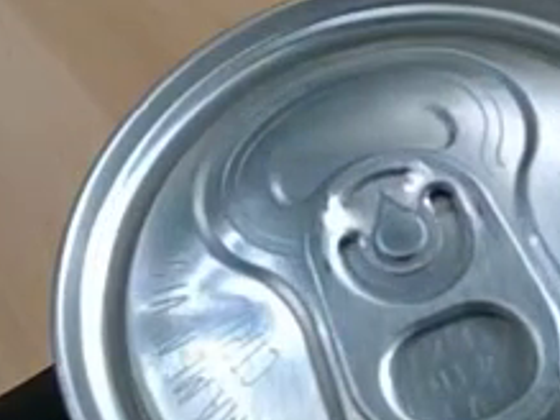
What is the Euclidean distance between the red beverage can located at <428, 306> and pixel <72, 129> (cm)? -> 18 cm.
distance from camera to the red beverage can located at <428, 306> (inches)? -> 3 in.
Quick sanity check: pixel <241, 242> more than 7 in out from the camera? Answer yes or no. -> No.
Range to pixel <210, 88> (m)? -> 0.08 m.
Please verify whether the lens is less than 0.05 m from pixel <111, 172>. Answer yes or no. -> No.
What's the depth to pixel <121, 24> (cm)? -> 25 cm.
